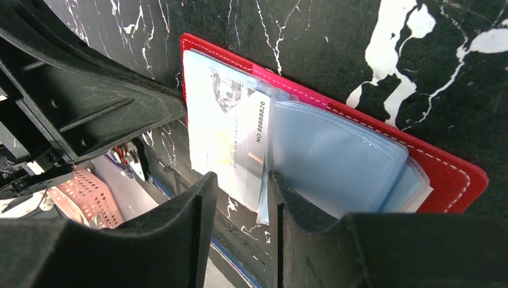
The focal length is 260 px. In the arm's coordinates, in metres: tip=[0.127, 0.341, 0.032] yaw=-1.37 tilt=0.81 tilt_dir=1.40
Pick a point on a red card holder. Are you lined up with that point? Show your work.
Red card holder: at (459, 180)
Where the gripper would land if it went straight down: (252, 169)
Offset right in the picture ≈ 0.089 m
Offset up in the picture ≈ 0.041 m (measured parallel to the ground, though from here the point appears below the landing spot)
Picture right, in the arm's axes = (cos(yaw), sin(yaw)) = (cos(-1.37), sin(-1.37)) = (0.199, -0.980)
Picture up, in the arm's axes = (-sin(yaw), cos(yaw)) = (0.980, 0.199)
Move = offset right × picture right + offset up × picture up = 0.089 × (0.199, -0.980) + 0.041 × (0.980, 0.199) = (0.058, -0.079) m
New position = tip + move = (0.127, 0.341) + (0.058, -0.079) = (0.185, 0.262) m
Distance to move = √(0.058² + (-0.079)²) = 0.098 m
Lined up (within 0.02 m)? 0.098 ≥ 0.02, so no
